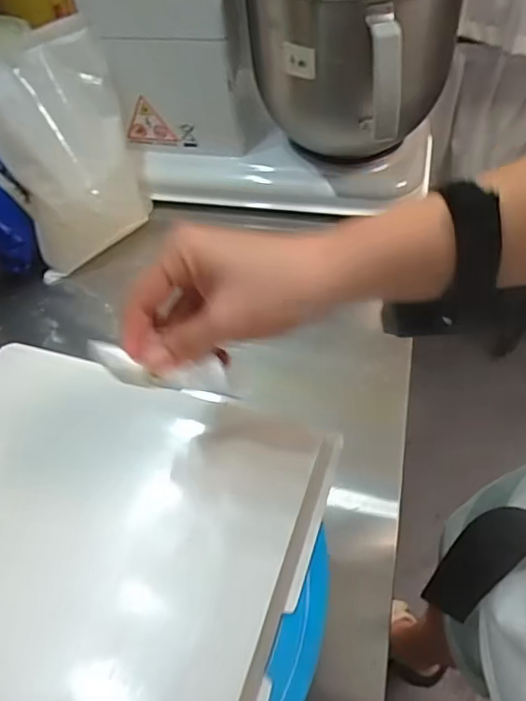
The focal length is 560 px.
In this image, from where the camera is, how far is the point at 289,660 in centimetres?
30.4

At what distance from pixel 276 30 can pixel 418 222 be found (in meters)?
0.365

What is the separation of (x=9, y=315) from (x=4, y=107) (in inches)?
8.69

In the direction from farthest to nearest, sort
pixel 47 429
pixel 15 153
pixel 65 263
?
pixel 65 263
pixel 15 153
pixel 47 429

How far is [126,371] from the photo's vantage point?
0.285 m

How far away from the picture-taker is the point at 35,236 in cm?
65.4

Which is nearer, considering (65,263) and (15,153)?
(15,153)

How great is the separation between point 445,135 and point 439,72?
3.160 ft

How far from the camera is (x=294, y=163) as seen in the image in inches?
26.76

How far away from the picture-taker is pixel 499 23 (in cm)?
124.4

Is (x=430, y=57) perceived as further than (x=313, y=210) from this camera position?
No

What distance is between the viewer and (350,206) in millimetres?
671

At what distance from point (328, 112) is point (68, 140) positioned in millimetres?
279

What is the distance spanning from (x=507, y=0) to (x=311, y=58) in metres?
0.932

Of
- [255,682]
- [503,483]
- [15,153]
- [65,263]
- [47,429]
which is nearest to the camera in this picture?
[255,682]

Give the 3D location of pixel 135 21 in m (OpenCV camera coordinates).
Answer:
(-0.132, -0.340, 0.592)

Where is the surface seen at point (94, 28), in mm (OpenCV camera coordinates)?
(-178, -341, 607)

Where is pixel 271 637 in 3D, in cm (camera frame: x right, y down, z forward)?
(0.5, 15.7, 30.1)

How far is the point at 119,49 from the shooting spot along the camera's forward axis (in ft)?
1.993

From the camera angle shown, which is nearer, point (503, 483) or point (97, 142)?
point (503, 483)

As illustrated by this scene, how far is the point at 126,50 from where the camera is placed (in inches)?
24.01

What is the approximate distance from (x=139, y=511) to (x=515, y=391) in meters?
1.208

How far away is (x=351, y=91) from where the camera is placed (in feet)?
1.784
